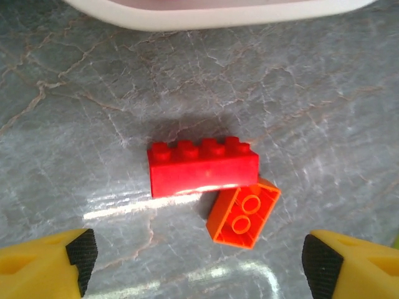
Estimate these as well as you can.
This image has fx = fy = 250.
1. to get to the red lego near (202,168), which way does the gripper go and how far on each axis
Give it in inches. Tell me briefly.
Shift 0.1 in right, 0.1 in up and 1.9 in forward.
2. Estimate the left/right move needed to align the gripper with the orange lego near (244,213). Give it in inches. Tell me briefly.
Approximately 1.2 in right.
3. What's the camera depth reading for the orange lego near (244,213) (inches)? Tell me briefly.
Roughly 6.6 in.
